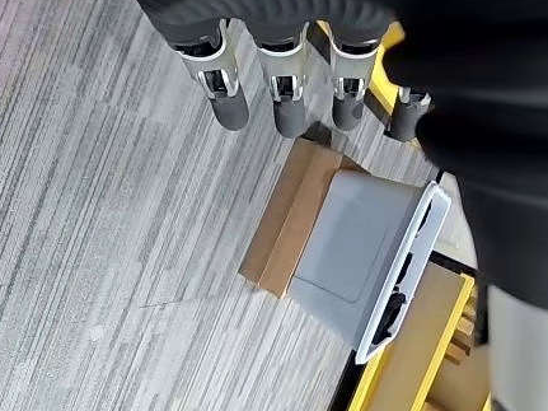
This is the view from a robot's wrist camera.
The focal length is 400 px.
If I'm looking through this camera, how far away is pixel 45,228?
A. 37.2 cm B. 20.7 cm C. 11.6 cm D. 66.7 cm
D
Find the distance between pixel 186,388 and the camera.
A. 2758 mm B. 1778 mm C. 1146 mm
C
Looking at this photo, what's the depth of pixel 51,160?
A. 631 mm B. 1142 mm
A
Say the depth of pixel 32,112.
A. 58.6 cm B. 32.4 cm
A
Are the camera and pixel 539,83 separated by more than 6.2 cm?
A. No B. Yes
A
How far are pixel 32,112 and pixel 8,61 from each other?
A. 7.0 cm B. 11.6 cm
A
